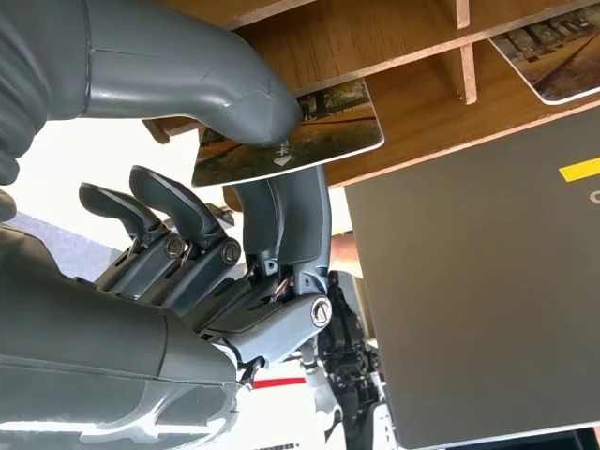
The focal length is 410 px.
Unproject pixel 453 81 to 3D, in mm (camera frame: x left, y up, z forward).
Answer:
(-53, 50, 141)

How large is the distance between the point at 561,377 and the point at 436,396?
60mm

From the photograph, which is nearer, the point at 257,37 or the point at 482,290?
the point at 257,37

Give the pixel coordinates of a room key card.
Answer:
(295,139)

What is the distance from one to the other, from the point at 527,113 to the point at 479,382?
141mm

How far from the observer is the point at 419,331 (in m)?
0.237

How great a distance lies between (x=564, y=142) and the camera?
27.4 centimetres

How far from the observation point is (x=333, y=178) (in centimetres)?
14.5

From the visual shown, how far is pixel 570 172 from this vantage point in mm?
261

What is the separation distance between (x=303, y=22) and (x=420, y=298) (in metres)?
0.176

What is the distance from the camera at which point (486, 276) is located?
241mm

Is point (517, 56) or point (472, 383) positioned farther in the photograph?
point (472, 383)

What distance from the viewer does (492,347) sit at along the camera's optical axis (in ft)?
0.711

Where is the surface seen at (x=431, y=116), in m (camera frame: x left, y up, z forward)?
(-0.046, 0.038, 0.143)

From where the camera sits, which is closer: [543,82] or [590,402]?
[543,82]

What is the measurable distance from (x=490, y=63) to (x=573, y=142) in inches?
6.82

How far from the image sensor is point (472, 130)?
0.137m

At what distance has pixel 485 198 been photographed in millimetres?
273
